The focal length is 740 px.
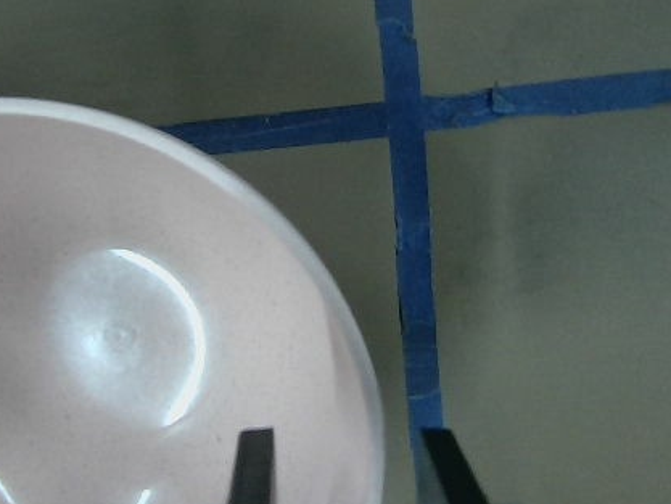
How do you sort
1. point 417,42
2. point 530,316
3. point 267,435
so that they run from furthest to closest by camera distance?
point 530,316, point 417,42, point 267,435

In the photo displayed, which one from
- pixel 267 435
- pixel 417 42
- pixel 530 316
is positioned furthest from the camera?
pixel 530 316

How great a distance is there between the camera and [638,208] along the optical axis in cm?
21.0

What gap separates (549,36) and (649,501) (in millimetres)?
141

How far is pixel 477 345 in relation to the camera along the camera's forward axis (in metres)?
0.221

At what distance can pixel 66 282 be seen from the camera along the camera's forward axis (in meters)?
0.207

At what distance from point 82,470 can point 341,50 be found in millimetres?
141

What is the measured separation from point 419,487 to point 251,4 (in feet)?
0.418

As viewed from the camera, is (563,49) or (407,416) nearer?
(563,49)

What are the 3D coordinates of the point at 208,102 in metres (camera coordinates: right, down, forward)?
(-0.035, -0.041, 0.202)

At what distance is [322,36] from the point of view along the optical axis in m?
0.198

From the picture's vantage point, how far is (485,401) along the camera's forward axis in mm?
225

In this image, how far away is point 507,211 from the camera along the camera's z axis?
0.210 metres

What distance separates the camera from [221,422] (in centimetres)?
21.7

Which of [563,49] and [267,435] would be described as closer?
[267,435]

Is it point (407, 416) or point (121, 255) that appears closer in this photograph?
point (121, 255)

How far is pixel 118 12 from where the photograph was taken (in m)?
0.196

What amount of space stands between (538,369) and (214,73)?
0.413 feet

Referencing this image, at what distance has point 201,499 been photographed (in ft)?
0.722

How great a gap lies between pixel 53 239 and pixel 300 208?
6.8 centimetres

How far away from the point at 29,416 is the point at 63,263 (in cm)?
4.6

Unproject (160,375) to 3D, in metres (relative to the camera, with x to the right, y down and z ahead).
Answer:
(-0.051, 0.036, 0.216)

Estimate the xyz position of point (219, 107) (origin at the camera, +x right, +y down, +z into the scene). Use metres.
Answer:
(-0.032, -0.040, 0.203)
